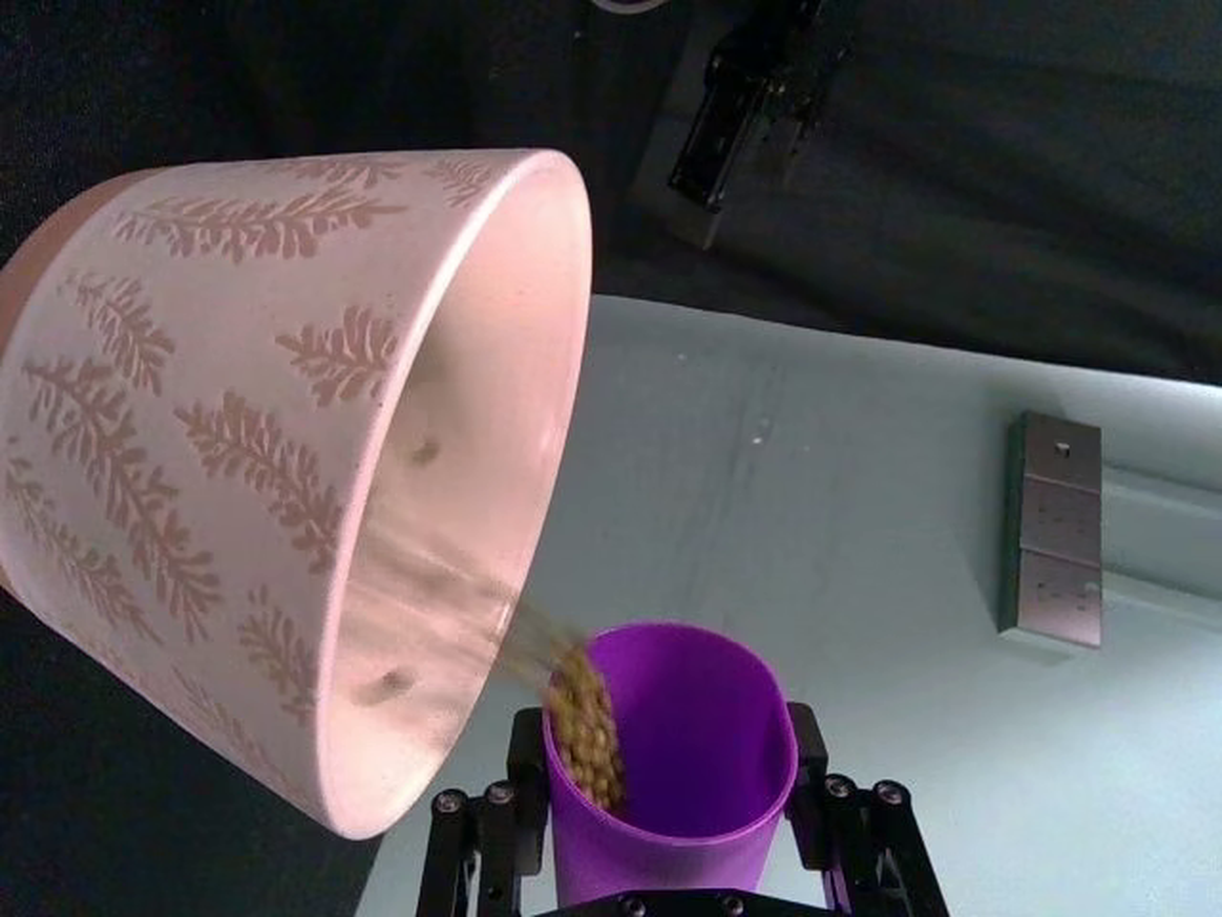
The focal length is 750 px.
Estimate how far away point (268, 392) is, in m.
0.095
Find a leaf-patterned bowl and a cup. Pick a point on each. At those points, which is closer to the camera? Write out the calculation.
Leaf-patterned bowl: pixel (251, 461), depth ~ 9.4 cm
Cup: pixel (673, 734), depth ~ 16.7 cm
Depths: 9.4 < 16.7
Answer: leaf-patterned bowl
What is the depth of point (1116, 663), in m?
0.783
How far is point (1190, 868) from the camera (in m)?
0.701
